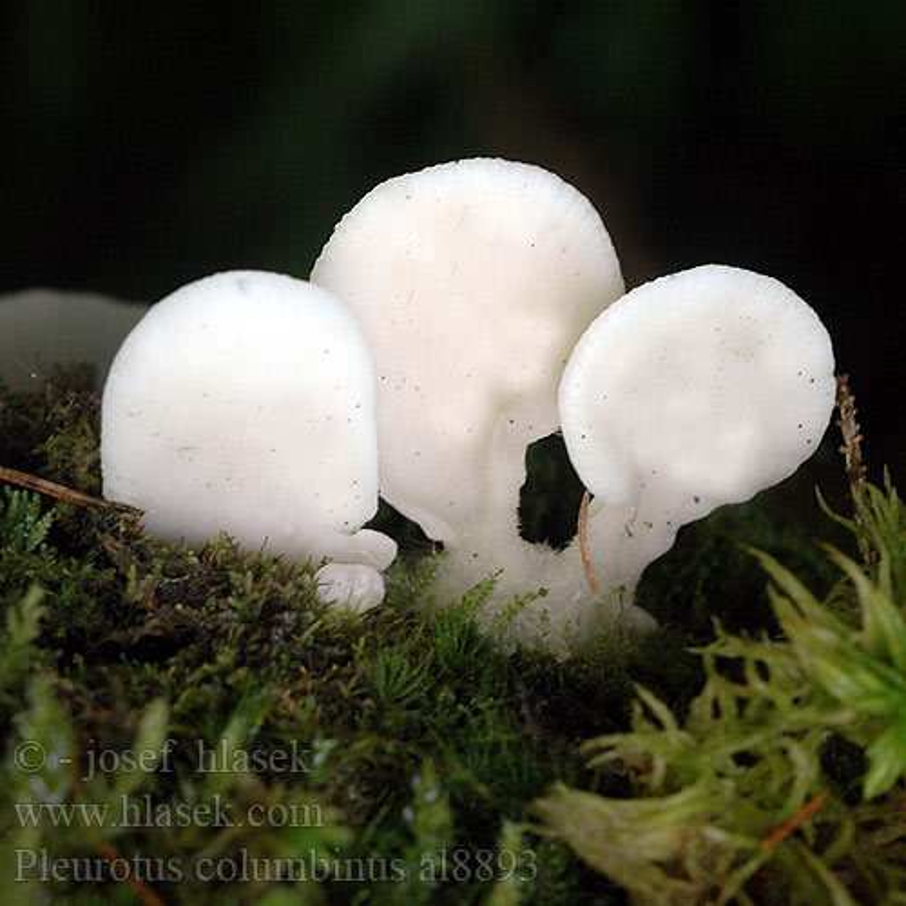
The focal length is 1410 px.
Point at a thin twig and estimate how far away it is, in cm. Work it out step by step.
Location: (852, 455)
Edges: (843, 375), (867, 562)
Span in the image = √((867 - 843)² + (562 - 375)²) = 189 px
Real span ≈ 2.0 cm
Distance = focal length · real span / span in the image = 1410 · 2.0 / 189 = 14.9 cm
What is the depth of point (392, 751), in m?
0.12
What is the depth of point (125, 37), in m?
0.19
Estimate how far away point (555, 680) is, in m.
0.14
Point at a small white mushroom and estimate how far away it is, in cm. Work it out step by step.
Location: (468, 330)
Edges: (450, 548), (482, 160)
Span in the image = √((482 - 450)² + (548 - 160)²) = 389 px
Real span ≈ 4.0 cm
Distance = focal length · real span / span in the image = 1410 · 4.0 / 389 = 14.5 cm
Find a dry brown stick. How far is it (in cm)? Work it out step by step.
Location: (586, 542)
Edges: (582, 495), (595, 593)
Span in the image = √((595 - 582)² + (593 - 495)²) = 99 px
Real span ≈ 1.1 cm
Distance = focal length · real span / span in the image = 1410 · 1.1 / 99 = 15.7 cm
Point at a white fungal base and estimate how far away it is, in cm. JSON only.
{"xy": [350, 586], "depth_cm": 13.7}
